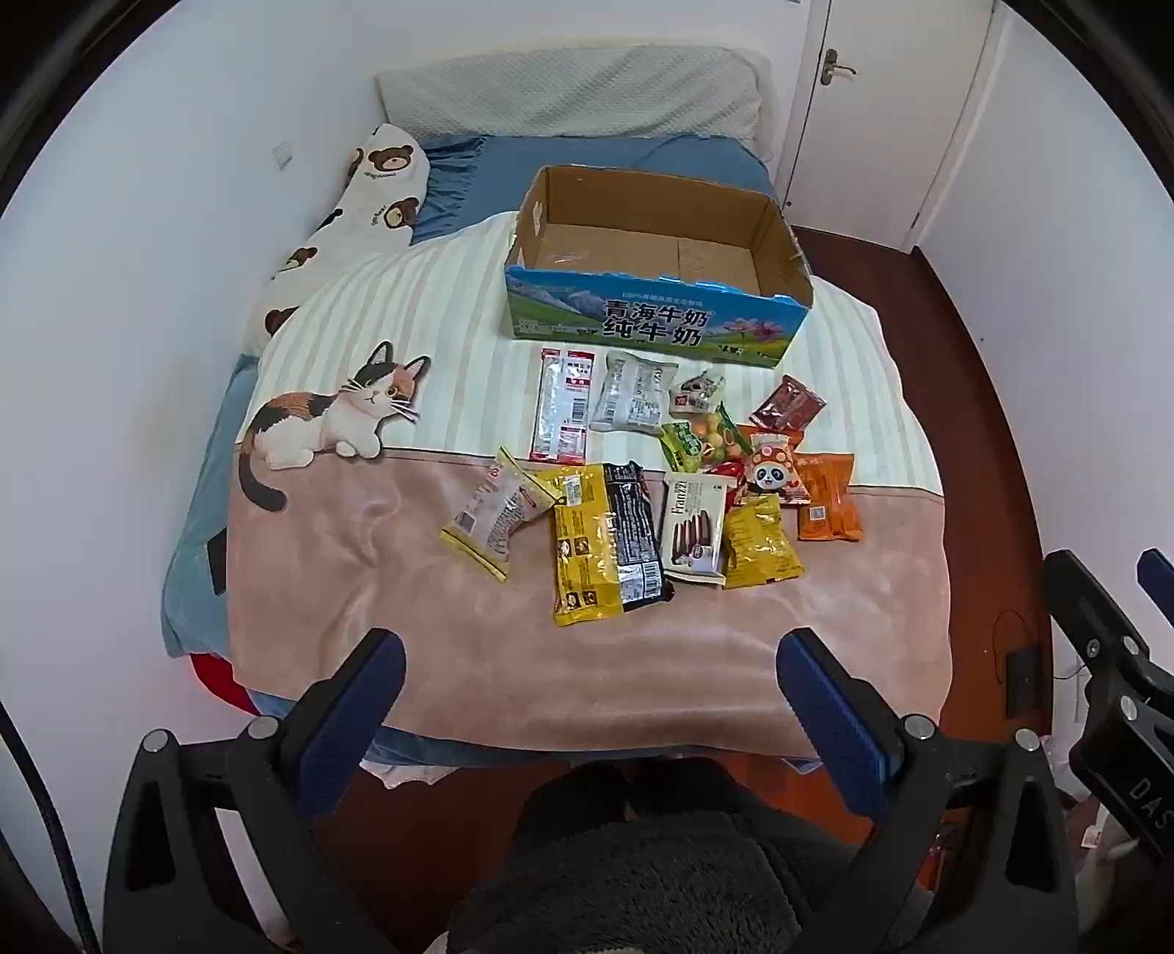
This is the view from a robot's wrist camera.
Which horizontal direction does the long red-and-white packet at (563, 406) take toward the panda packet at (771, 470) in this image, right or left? right
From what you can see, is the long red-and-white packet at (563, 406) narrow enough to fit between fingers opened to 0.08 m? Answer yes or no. Yes
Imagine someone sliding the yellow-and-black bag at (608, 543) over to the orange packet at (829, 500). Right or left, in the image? right
